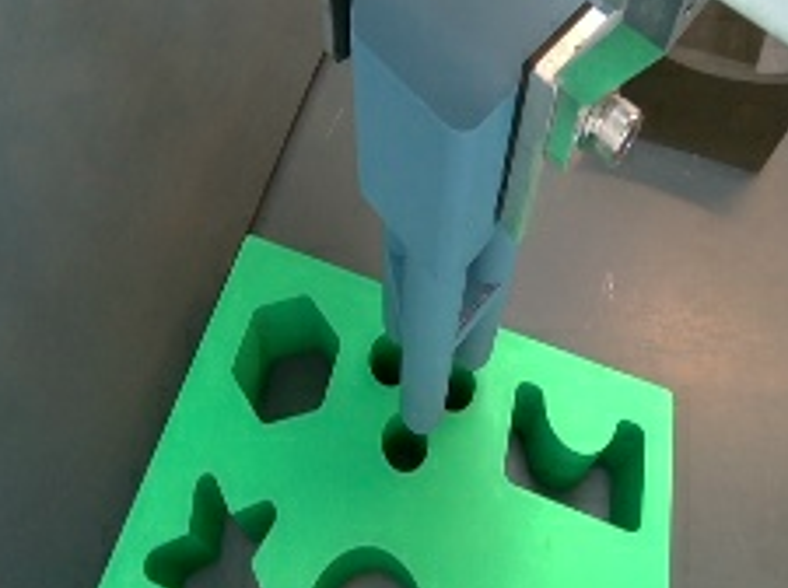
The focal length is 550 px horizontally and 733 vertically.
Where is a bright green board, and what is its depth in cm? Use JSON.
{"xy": [502, 568], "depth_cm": 23.4}
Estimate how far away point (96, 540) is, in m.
0.273
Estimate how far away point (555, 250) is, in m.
0.361
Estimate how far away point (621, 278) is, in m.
0.352
